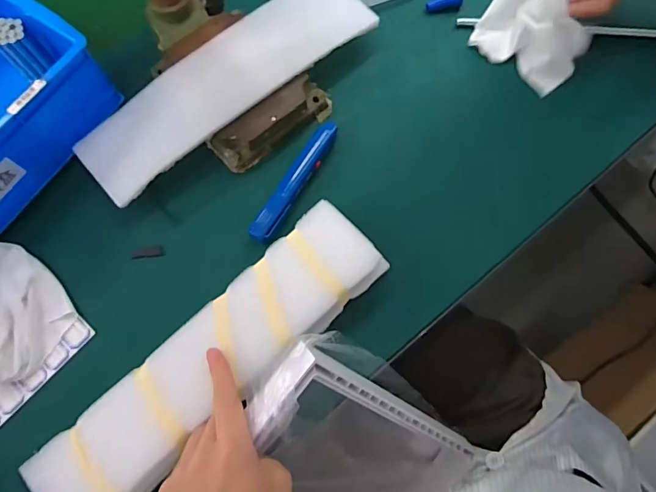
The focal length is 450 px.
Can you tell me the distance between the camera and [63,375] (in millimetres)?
408

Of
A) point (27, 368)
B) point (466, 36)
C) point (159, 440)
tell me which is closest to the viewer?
point (159, 440)

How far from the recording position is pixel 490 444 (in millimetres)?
495

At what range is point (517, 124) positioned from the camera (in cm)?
47.0

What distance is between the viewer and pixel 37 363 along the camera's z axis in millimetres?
408

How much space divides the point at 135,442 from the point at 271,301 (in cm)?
15.1

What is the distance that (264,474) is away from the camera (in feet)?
1.00

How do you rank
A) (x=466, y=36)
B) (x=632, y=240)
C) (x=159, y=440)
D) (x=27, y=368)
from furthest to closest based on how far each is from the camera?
1. (x=632, y=240)
2. (x=466, y=36)
3. (x=27, y=368)
4. (x=159, y=440)

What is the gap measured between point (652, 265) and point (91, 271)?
1206 millimetres

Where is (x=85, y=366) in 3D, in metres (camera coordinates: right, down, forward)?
(-0.222, 0.110, 0.408)

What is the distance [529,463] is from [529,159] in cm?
32.7

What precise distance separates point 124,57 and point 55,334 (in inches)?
24.65

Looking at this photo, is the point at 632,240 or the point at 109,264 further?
the point at 632,240

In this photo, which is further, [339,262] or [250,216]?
[250,216]

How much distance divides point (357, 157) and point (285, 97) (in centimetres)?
9.4

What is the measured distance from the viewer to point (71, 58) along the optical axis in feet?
1.29

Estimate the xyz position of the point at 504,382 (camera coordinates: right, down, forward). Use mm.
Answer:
(202, 157, 511)

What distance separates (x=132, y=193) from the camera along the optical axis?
1.386ft

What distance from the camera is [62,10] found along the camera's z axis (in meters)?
0.78

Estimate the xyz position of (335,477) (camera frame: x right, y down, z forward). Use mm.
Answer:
(7, 218, 418)

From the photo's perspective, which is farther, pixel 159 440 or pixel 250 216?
pixel 250 216

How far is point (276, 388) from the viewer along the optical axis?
12.79 inches

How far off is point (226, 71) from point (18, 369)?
33.3cm
